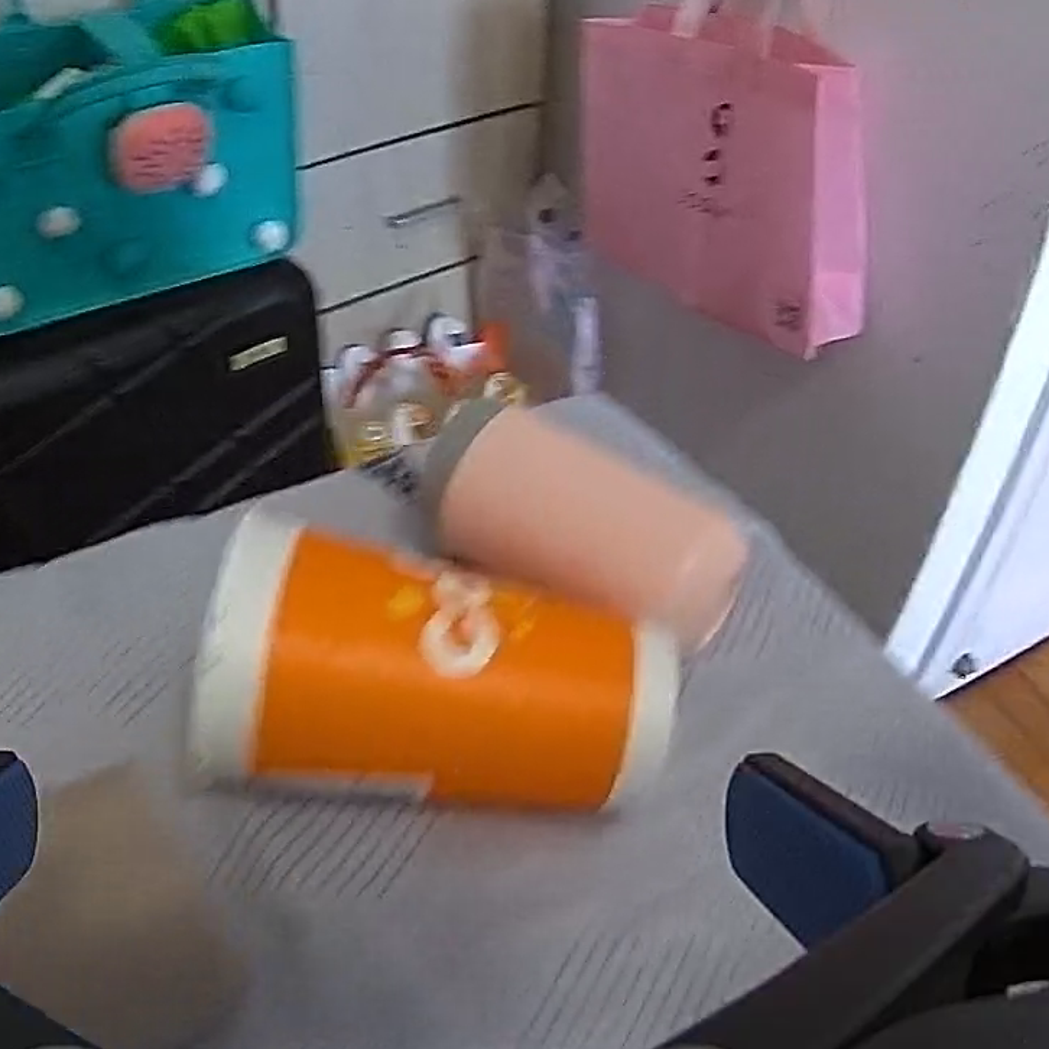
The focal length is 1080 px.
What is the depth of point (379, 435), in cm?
121.9
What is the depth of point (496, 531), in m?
0.375
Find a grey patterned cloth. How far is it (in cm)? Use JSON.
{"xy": [393, 932], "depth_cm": 30.5}
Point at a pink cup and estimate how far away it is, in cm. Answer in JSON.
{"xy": [520, 496], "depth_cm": 37.1}
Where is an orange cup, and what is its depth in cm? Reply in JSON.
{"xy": [353, 665], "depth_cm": 29.9}
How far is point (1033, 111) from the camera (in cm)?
65.0
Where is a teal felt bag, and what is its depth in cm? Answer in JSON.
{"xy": [127, 175], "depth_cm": 74.8}
